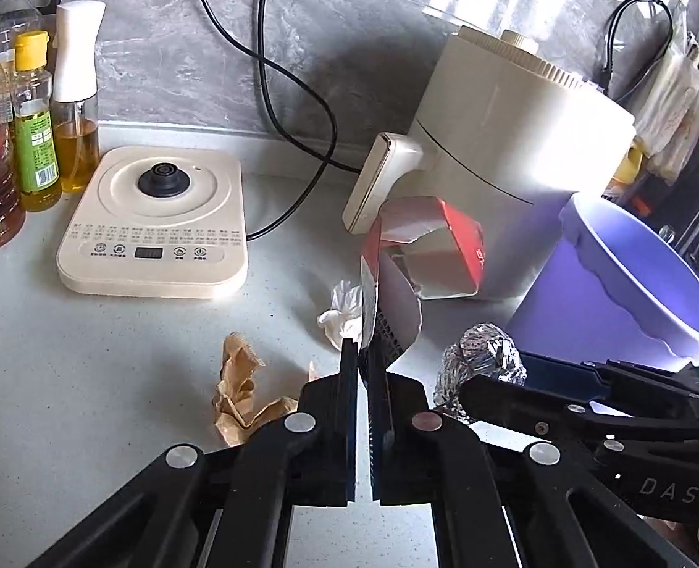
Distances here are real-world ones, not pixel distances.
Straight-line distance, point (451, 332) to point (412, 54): 13.3 in.
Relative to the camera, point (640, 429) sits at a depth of 3.6 in.
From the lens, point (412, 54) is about 16.1 in away.
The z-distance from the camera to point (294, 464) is 2.8 in.
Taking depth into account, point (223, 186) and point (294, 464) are 14.0 in apart.
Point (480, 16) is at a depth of 15.0 in.
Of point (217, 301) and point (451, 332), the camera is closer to point (217, 301).
